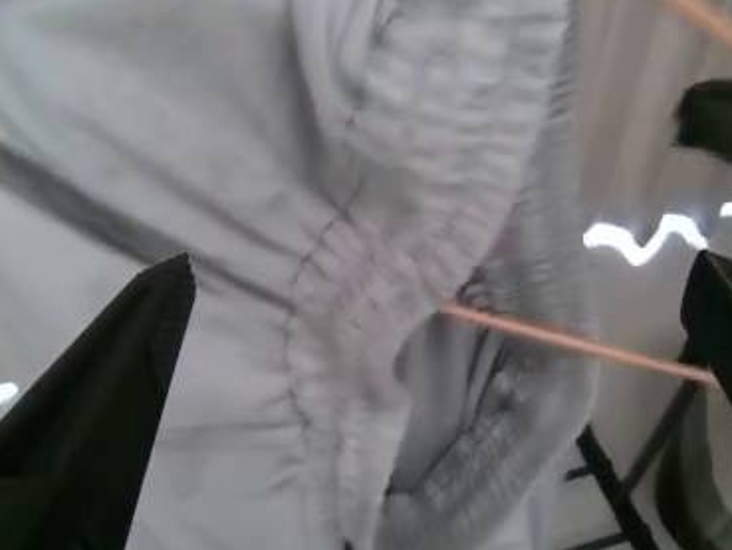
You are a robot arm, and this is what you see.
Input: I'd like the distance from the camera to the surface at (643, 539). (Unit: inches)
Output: around 46.7 inches
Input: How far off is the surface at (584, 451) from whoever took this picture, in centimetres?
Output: around 129.8 centimetres
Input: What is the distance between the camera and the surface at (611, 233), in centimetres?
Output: around 175.8 centimetres
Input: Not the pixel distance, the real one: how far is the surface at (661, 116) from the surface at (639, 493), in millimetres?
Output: around 837 millimetres
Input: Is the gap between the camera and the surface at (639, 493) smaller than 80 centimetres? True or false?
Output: false
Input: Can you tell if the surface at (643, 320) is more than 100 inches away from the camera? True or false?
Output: false
